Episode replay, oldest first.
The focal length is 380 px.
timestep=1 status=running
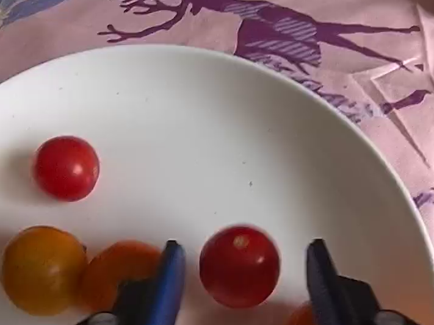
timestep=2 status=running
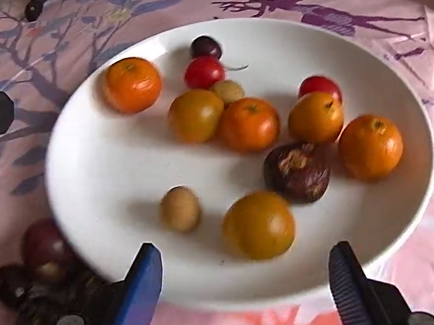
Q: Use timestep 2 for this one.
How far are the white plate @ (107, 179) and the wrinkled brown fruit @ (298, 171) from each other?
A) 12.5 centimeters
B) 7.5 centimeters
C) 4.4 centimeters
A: A
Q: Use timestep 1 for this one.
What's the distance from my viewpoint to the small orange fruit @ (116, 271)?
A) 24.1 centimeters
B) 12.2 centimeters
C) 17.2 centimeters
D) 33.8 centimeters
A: B
